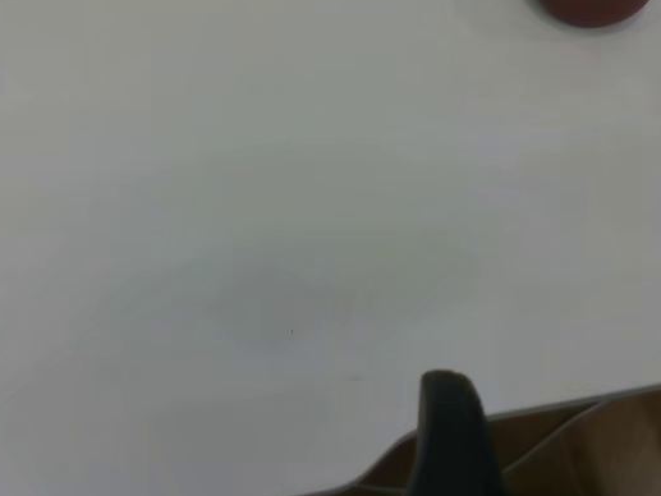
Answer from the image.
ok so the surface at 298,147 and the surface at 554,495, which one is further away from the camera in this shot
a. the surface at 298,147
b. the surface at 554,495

b.

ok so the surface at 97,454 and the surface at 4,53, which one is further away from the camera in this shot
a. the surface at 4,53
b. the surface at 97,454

a.

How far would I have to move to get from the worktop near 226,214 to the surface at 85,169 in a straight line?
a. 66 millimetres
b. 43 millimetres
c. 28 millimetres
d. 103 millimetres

d.

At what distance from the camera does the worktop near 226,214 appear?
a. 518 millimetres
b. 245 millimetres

a.

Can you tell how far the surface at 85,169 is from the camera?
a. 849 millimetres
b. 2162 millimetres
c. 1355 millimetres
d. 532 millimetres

d.

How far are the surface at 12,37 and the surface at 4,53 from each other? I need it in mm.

15 millimetres.

